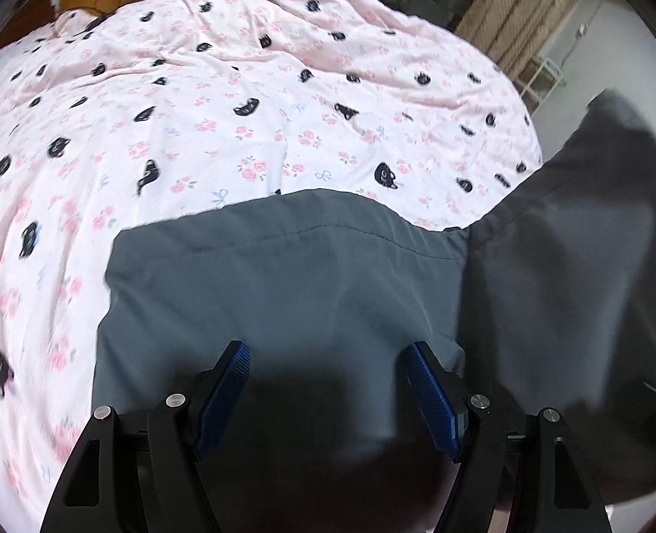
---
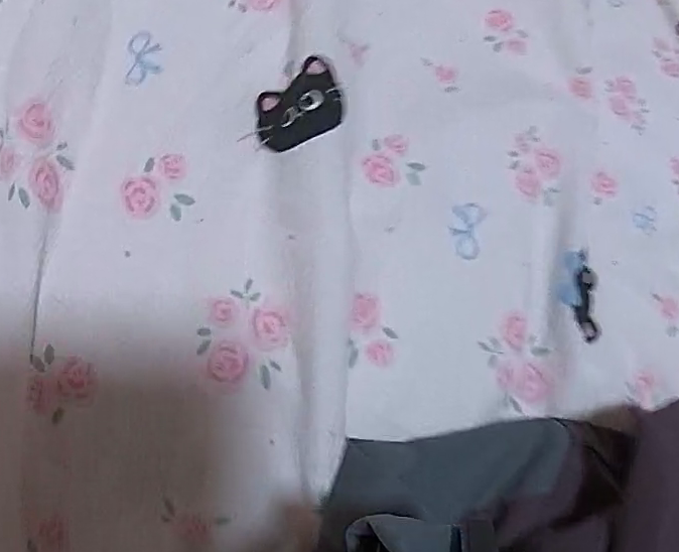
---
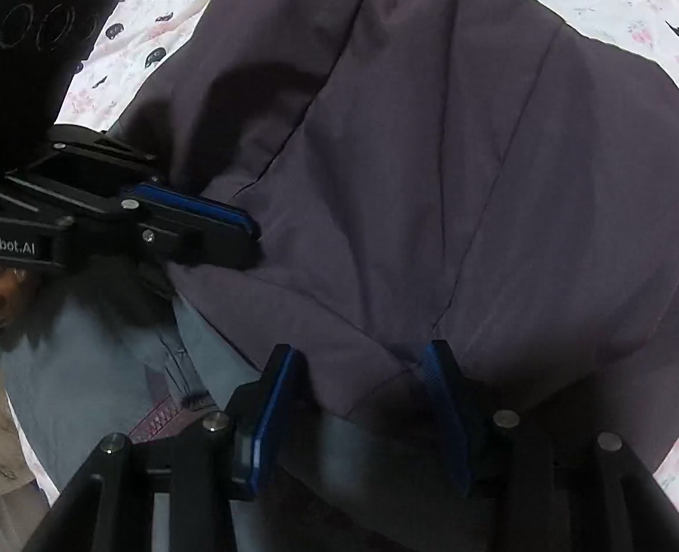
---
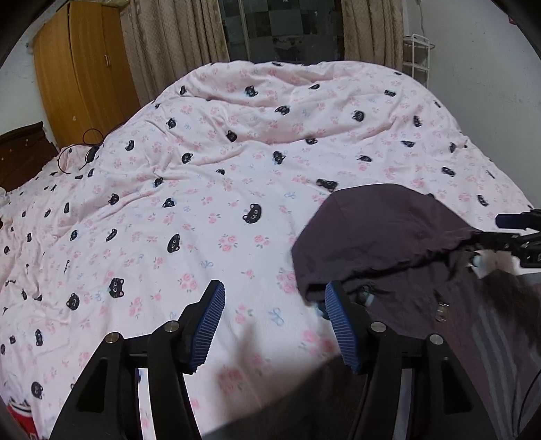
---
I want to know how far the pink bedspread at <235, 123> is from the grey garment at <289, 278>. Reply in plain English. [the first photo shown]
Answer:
The direct distance between the pink bedspread at <235, 123> and the grey garment at <289, 278> works out to 8.5 inches.
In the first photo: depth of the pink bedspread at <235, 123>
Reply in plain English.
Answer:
The z-distance from the camera to the pink bedspread at <235, 123> is 9.5 inches.
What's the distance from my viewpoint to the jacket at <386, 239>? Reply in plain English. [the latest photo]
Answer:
The camera depth at the jacket at <386, 239> is 7.7 inches.
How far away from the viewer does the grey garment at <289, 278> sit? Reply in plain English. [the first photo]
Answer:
The estimated depth of the grey garment at <289, 278> from the camera is 4.5 inches.
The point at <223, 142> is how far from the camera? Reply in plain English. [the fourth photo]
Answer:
The distance from the camera to the point at <223, 142> is 17.9 inches.
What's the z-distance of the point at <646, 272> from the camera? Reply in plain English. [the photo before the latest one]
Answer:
Seen from the camera, the point at <646, 272> lies at a depth of 2.7 inches.
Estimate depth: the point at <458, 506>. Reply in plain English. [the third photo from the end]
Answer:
The camera sees the point at <458, 506> at a depth of 6.0 inches.
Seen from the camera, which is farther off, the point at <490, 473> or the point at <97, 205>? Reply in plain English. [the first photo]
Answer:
Out of the point at <490, 473> and the point at <97, 205>, the one further from the camera is the point at <97, 205>.
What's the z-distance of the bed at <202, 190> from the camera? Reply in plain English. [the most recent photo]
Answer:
The bed at <202, 190> has a depth from the camera of 14.3 inches.
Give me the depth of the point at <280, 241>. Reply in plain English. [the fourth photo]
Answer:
The distance from the camera to the point at <280, 241> is 10.0 inches.
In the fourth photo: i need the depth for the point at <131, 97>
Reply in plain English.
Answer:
The z-distance from the camera to the point at <131, 97> is 48.1 inches.
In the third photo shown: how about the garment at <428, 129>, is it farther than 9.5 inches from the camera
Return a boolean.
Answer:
false
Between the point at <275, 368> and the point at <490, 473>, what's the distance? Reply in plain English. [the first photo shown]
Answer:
Between the point at <275, 368> and the point at <490, 473>, the distance is 3.4 inches.
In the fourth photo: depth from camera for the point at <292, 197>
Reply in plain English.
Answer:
Relative to the camera, the point at <292, 197> sits at a depth of 12.0 inches.
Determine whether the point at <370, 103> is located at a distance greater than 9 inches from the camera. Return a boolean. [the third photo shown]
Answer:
false
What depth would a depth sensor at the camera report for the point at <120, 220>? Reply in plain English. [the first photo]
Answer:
Looking through the camera, the point at <120, 220> is about 6.1 inches away.
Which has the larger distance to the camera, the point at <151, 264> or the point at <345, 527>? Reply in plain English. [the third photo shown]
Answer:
As for the point at <151, 264> and the point at <345, 527>, the farther away is the point at <151, 264>.
